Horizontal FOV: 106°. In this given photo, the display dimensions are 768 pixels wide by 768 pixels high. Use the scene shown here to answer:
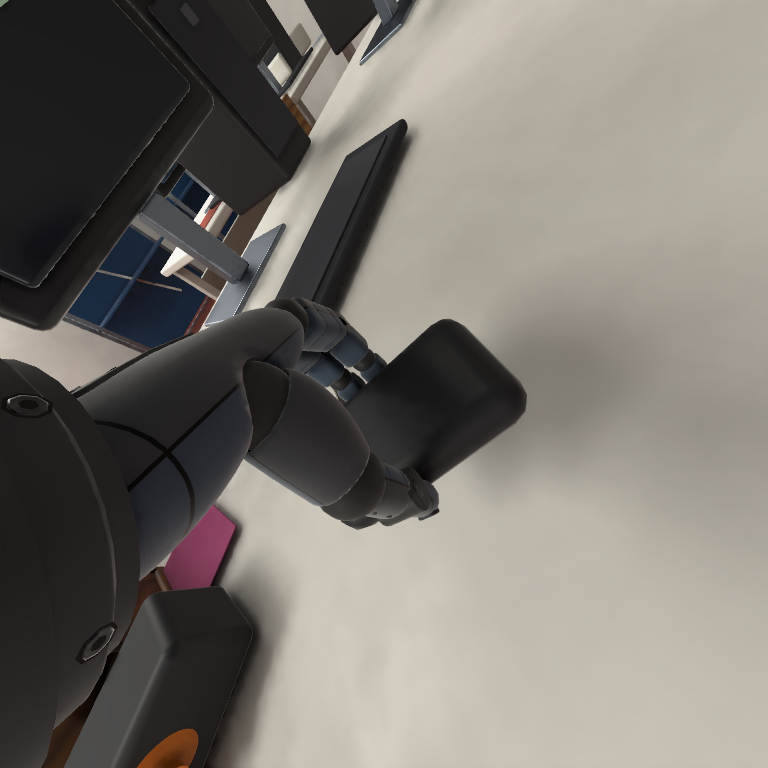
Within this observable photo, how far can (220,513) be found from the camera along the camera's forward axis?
0.351 m

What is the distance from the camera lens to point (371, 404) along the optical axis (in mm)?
153

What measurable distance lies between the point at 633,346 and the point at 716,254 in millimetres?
71

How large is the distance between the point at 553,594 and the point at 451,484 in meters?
0.079

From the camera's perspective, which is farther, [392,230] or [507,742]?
[392,230]

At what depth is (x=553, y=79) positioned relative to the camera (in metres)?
0.331

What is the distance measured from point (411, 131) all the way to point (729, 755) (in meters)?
0.707

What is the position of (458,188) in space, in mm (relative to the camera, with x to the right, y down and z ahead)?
(91, -240, 352)

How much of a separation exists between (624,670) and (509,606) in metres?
0.050

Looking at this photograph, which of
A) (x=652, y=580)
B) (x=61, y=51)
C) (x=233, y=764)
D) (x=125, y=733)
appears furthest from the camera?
(x=61, y=51)

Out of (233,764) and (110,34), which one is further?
(110,34)

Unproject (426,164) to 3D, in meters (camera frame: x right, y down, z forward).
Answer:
(0.063, -0.324, 0.423)

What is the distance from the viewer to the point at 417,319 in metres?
0.300

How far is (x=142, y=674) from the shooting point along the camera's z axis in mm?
206

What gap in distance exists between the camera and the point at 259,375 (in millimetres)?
69

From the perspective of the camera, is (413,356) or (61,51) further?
(61,51)

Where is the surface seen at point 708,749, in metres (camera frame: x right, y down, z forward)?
(0.124, 0.139, 0.109)

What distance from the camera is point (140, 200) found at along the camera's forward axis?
0.546 metres

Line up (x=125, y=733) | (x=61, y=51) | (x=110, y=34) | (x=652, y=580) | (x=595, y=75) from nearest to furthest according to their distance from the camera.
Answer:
(x=652, y=580) → (x=125, y=733) → (x=595, y=75) → (x=61, y=51) → (x=110, y=34)

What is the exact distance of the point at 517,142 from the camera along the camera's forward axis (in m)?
0.322

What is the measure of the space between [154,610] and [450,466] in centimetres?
28.5

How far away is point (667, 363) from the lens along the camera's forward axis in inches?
6.47

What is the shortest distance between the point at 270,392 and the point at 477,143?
456mm
